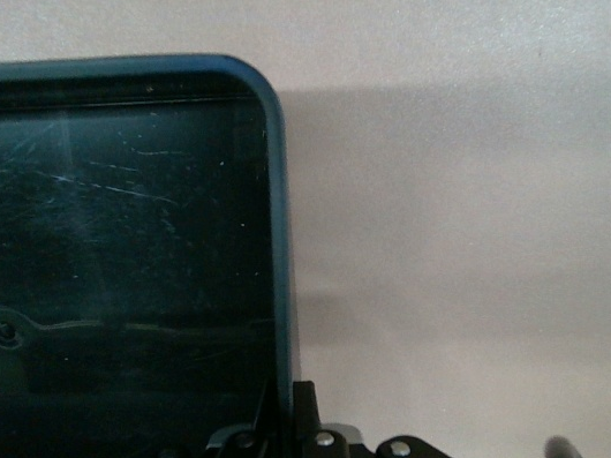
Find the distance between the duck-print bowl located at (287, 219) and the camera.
No duck-print bowl in view.
How far into the scene is the box located at (111, 263), counting from the camera?
About 199 mm.
